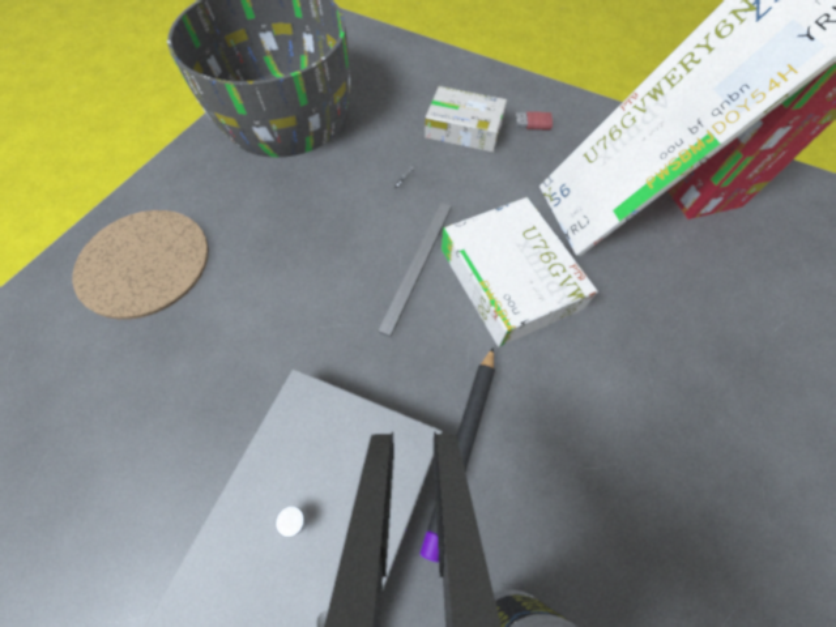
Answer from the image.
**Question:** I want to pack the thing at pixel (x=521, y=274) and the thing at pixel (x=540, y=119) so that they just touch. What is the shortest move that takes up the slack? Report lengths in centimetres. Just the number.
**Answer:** 10

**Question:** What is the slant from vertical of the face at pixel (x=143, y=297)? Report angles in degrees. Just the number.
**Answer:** 90

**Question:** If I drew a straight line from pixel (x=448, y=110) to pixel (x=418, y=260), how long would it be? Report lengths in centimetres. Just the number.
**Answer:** 14

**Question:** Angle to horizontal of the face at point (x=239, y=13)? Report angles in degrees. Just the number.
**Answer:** 88

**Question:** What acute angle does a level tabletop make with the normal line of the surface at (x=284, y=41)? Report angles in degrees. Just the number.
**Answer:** 10

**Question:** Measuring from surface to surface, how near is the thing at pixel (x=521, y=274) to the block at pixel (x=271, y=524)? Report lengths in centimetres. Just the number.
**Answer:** 7

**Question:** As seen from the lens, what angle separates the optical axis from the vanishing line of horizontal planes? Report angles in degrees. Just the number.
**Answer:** 64

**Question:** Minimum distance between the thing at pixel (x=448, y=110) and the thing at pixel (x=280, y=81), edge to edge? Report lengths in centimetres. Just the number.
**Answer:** 7

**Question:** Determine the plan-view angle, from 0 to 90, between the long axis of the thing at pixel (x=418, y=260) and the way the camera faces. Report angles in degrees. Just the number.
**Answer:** 21

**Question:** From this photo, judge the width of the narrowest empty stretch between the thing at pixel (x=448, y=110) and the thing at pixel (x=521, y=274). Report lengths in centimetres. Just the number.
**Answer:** 8

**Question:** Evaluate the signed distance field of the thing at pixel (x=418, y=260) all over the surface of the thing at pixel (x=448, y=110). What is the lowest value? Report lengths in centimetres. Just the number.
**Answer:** 7

